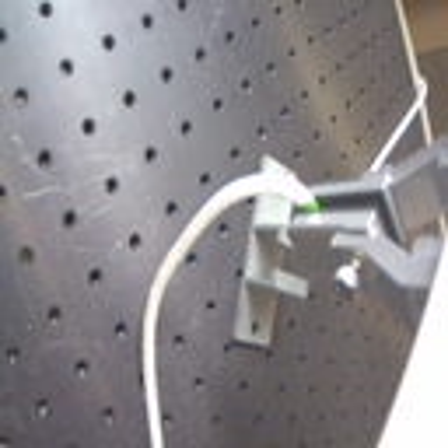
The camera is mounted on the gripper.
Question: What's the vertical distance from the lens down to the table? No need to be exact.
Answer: 18 cm

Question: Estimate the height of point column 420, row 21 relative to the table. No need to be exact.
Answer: 3 cm

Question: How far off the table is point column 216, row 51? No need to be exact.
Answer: 0 cm

